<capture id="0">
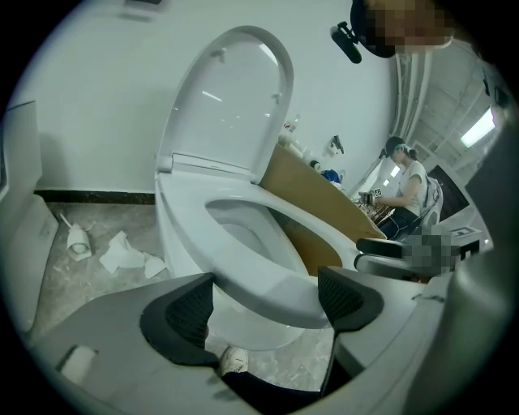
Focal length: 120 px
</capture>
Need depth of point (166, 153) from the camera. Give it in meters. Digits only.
0.271
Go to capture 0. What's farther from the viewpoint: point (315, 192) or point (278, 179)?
point (278, 179)
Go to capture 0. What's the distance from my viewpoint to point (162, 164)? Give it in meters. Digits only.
0.261
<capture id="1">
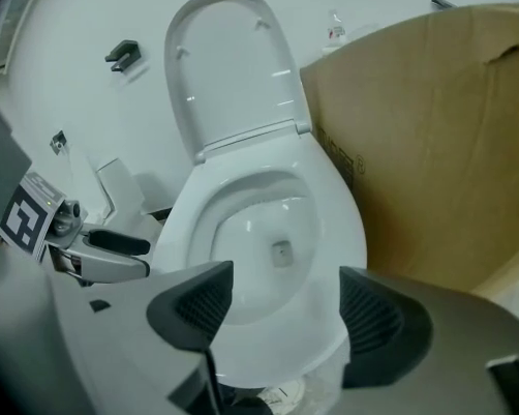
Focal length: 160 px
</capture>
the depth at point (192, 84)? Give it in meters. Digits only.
0.391
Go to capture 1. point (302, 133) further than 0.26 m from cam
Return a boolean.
true
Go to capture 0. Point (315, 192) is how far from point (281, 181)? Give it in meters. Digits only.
0.148
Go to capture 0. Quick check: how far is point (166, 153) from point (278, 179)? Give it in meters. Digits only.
0.406
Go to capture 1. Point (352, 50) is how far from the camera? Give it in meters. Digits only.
0.132
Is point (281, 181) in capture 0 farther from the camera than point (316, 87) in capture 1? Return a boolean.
true
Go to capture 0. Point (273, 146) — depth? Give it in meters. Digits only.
0.466
